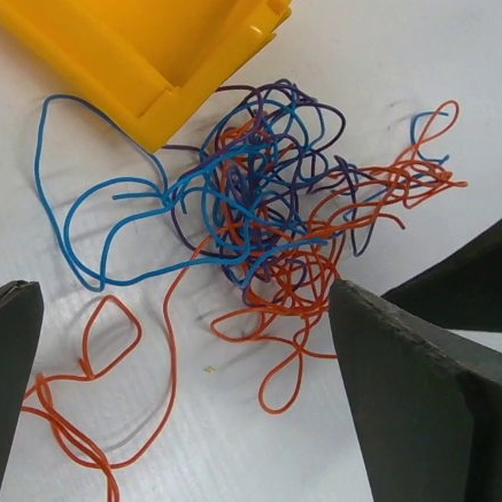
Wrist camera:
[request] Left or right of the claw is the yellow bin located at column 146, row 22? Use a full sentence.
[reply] With respect to the fingers, the yellow bin is located on the left.
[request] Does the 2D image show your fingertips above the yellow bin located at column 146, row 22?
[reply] No.
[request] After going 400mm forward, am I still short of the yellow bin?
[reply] no
